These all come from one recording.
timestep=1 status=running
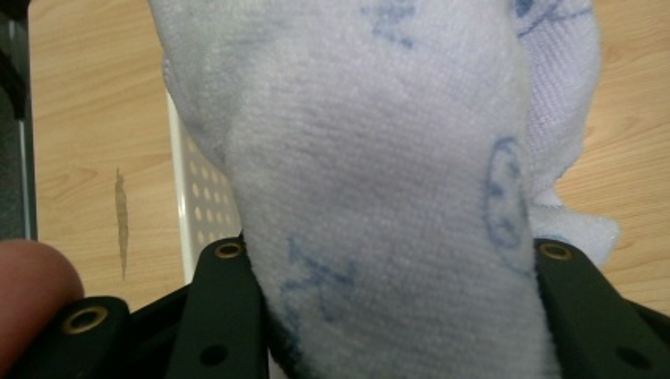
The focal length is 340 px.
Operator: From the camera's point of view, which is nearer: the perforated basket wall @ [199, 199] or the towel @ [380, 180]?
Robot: the towel
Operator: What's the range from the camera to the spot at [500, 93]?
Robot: roughly 6.7 centimetres
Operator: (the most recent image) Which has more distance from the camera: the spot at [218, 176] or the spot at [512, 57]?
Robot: the spot at [218, 176]
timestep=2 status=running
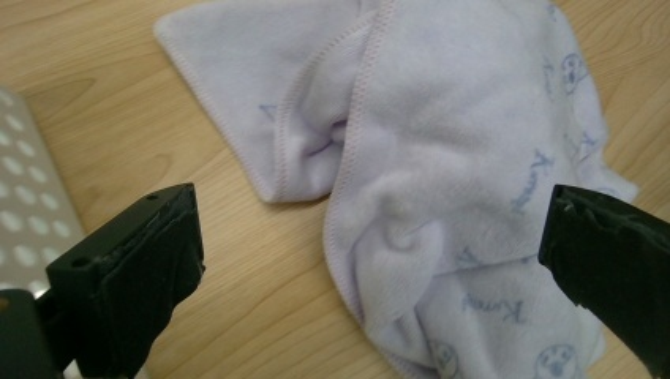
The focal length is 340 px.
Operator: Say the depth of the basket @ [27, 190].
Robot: roughly 14.5 centimetres
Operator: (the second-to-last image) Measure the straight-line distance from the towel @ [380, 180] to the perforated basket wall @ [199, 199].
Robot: roughly 18.8 centimetres
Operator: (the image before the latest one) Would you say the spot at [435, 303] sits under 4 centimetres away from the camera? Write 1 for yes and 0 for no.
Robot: 0
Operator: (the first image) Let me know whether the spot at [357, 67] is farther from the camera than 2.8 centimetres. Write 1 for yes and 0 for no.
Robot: 1
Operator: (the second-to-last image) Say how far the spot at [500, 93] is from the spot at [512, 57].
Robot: roughly 1.0 centimetres
